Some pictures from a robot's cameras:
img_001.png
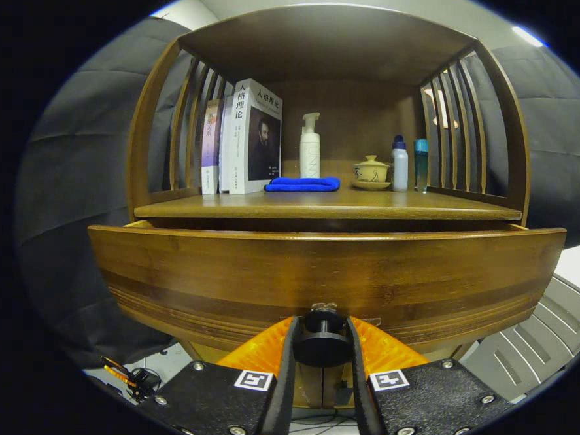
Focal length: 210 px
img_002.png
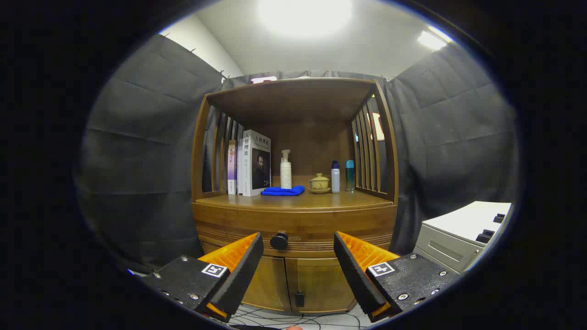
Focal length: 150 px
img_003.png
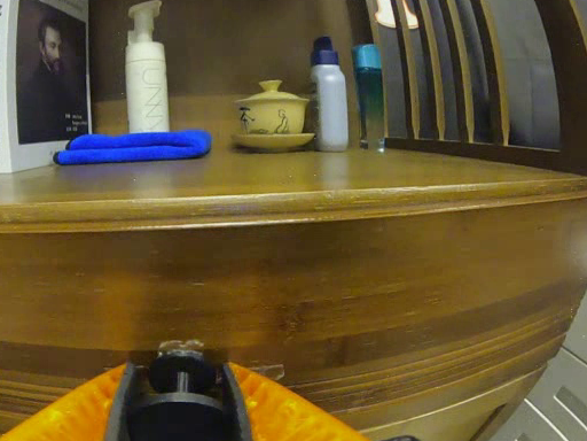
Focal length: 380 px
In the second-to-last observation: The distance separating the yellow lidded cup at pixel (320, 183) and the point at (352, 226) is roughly 267 millimetres.
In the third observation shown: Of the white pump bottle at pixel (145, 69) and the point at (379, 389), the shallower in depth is the point at (379, 389).
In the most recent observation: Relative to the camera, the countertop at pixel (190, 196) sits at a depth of 128 millimetres.
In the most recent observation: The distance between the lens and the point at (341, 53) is 492 millimetres.
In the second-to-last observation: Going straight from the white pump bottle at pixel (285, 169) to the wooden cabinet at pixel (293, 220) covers 302 millimetres.
